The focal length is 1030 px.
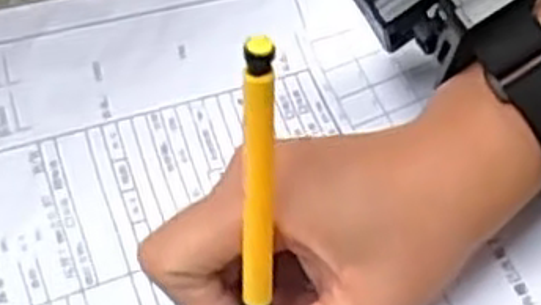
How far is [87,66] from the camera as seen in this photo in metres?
0.358

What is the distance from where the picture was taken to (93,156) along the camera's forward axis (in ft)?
1.181

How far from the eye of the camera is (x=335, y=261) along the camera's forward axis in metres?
0.312

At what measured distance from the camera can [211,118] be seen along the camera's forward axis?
0.385 metres

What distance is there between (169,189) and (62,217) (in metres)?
0.041

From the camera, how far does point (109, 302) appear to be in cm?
35.3

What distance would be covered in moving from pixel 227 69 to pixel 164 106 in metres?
0.031

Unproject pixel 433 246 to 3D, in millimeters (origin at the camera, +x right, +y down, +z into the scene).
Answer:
(51, 29, 322)

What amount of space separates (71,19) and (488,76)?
0.141 meters

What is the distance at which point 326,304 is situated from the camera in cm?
31.3

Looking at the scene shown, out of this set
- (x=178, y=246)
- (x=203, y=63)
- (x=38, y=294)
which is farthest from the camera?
(x=203, y=63)

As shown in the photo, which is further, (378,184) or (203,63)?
(203,63)

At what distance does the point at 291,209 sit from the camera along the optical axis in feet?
1.003

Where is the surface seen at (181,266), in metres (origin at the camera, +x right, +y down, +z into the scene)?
(-0.027, 0.034, 0.309)

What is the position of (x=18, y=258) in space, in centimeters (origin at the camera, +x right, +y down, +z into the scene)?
(-8.3, 3.5, 34.1)

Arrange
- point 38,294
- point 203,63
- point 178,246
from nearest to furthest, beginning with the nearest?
point 178,246 → point 38,294 → point 203,63

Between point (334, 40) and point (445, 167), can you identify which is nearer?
point (445, 167)

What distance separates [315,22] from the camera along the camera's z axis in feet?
1.354

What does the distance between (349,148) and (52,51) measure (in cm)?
10.5

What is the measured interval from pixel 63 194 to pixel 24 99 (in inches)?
1.36

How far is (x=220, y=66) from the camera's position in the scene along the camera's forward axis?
1.280ft

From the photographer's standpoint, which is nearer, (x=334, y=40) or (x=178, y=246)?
(x=178, y=246)
